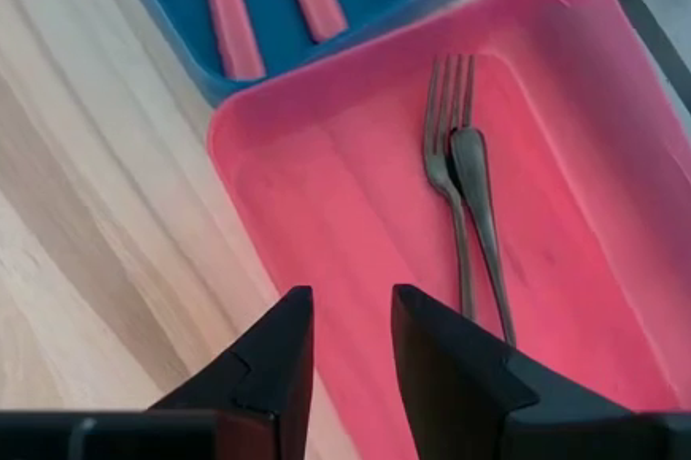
- How far would the fingers have to move in a straight line to touch the pink tray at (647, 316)? In inches, please. Digits only.
= 9.5
